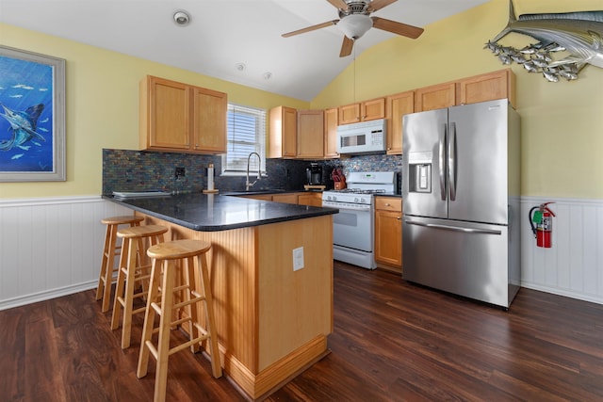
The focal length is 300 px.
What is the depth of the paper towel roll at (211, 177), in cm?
388.3
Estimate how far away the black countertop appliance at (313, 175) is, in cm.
489.5
